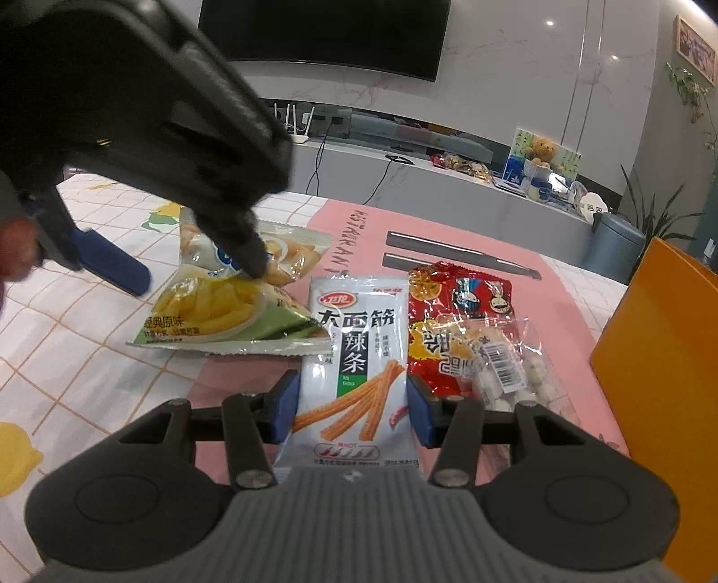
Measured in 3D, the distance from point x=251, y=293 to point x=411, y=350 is 0.085 m.
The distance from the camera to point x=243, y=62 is 1.294 m.
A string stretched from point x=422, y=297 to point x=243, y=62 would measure 1.719 m.
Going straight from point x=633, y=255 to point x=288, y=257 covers 1.492 m.
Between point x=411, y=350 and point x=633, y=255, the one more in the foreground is point x=411, y=350.
